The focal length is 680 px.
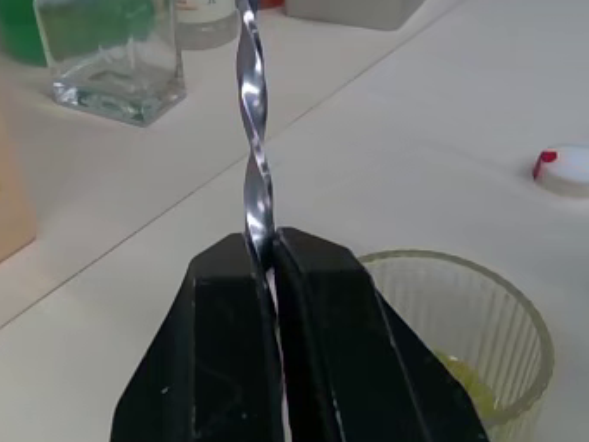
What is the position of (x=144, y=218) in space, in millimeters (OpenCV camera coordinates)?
(-87, -2, 383)

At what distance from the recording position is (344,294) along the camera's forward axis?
0.250ft

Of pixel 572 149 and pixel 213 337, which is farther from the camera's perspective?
pixel 572 149

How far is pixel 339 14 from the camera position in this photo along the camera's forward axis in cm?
57.2

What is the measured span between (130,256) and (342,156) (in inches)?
5.86

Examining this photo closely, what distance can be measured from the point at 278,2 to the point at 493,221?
1.057ft

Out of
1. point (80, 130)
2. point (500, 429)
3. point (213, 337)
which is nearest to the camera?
point (213, 337)

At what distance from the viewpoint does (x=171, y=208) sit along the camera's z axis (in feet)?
1.286

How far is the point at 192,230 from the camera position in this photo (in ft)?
1.233

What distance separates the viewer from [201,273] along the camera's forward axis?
7.7cm

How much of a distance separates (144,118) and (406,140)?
174mm

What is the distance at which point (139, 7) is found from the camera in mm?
424

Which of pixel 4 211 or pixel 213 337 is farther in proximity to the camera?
pixel 4 211

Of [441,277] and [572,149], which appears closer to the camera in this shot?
[441,277]

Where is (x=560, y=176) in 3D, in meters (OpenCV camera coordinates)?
(0.144, -0.025, 0.390)

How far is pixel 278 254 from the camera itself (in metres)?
0.086

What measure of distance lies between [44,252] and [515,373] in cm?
25.2

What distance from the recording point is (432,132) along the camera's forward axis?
447 millimetres

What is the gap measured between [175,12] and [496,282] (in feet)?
1.022

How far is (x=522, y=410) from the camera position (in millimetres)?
186

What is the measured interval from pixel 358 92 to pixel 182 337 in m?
0.440

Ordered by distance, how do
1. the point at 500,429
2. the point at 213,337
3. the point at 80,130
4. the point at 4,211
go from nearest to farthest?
the point at 213,337, the point at 500,429, the point at 4,211, the point at 80,130

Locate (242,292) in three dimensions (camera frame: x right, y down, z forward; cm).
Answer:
(-0.6, 0.8, 7.3)
